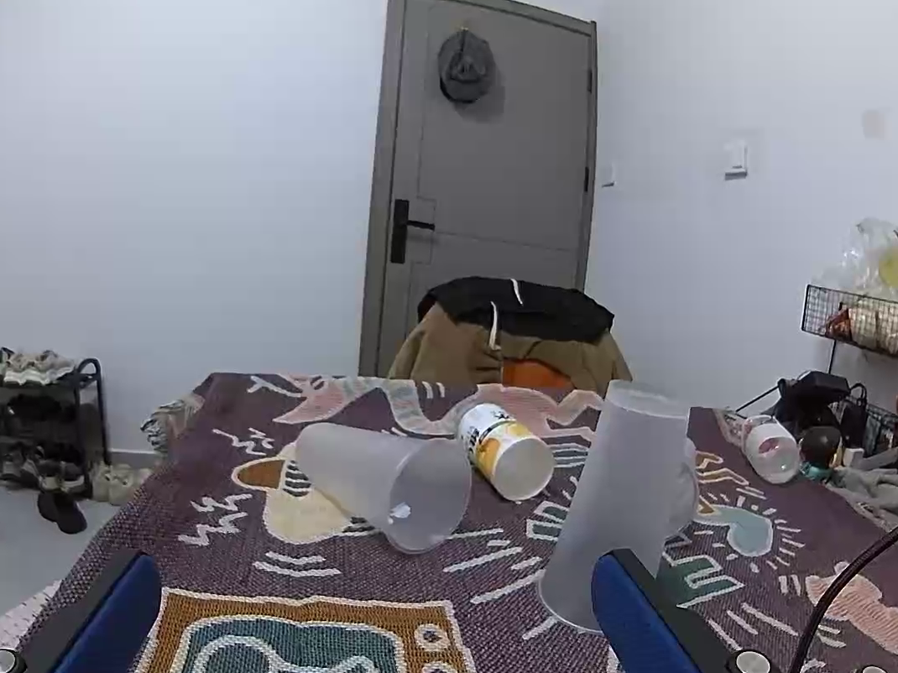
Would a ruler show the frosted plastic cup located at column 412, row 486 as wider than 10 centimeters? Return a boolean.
False
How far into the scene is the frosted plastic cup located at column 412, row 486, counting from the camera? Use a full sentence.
Along the camera's viewing axis, the frosted plastic cup located at column 412, row 486 is 367 millimeters out.
